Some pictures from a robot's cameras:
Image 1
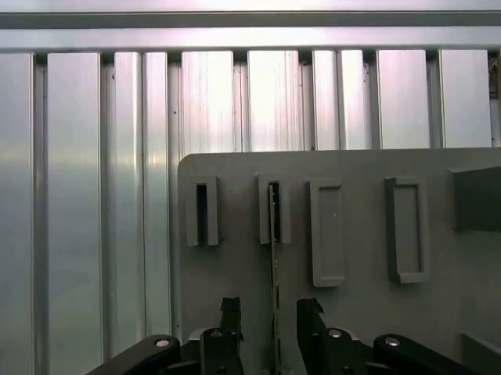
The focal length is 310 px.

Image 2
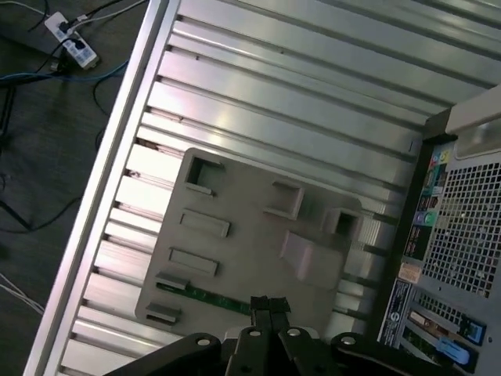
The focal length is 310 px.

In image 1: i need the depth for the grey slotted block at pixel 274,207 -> 6.2 inches from the camera.
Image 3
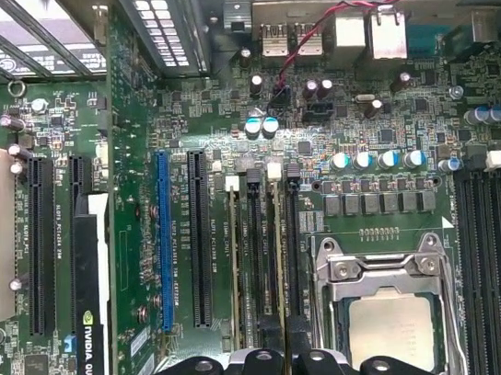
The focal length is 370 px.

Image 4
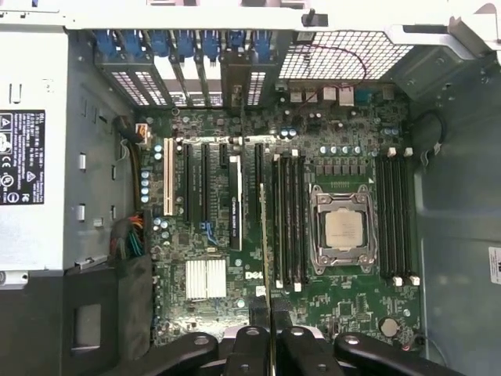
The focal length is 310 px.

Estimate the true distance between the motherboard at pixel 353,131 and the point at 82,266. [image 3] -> My estimate is 5.8 inches.
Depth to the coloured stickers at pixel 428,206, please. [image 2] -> The coloured stickers at pixel 428,206 sits about 13.1 inches away.
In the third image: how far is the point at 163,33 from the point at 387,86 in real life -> My estimate is 4.8 inches.
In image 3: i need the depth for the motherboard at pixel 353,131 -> Maybe 7.9 inches.
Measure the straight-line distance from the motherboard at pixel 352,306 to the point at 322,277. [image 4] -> Looks like 1.9 inches.
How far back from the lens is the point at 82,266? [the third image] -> About 4.9 inches.
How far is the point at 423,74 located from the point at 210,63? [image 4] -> Close to 7.9 inches.
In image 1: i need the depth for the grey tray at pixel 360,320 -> It's 6.9 inches away.
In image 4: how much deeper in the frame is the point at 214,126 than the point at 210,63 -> by 4.1 inches
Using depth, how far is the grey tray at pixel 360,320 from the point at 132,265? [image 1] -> It comes to 5.3 inches.
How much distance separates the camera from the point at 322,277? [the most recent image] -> 14.1 inches, roughly.
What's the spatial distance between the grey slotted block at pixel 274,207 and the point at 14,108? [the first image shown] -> The distance is about 6.5 inches.
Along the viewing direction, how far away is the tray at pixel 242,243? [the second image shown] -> The tray at pixel 242,243 sits about 14.1 inches away.
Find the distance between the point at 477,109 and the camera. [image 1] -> That's 7.5 inches.
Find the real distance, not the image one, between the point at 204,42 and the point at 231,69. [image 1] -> 0.9 inches or so.
